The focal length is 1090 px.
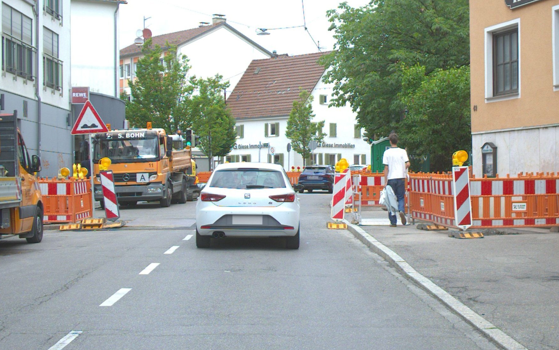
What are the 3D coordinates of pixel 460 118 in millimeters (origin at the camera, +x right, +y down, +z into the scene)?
(5139, -1579, 30948)

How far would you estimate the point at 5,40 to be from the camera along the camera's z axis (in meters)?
34.0

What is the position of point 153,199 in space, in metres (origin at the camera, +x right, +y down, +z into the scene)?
(-4.00, 0.76, 34.70)

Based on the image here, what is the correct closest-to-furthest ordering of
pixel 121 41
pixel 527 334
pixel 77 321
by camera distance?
1. pixel 527 334
2. pixel 77 321
3. pixel 121 41

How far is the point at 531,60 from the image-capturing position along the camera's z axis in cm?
2199

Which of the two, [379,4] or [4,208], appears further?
[379,4]

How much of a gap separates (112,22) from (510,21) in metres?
39.0

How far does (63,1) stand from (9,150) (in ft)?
79.6

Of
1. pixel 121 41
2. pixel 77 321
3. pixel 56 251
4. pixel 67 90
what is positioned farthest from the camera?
pixel 121 41

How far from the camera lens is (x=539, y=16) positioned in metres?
21.7

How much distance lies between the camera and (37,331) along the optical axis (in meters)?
9.49

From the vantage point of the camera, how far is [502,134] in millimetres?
23306

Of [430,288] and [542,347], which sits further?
[430,288]

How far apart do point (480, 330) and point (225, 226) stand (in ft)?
25.3

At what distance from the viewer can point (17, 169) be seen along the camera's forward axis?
1827 centimetres

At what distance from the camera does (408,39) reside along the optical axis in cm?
3453

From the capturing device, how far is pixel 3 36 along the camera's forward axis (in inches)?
1334

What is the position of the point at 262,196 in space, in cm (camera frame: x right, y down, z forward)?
(-28, 34, 1716)

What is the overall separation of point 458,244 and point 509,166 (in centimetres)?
567

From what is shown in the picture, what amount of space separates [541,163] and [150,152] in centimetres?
1714

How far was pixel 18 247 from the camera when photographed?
18967 mm

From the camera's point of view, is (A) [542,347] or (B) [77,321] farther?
(B) [77,321]

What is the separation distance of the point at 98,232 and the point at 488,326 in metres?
14.2
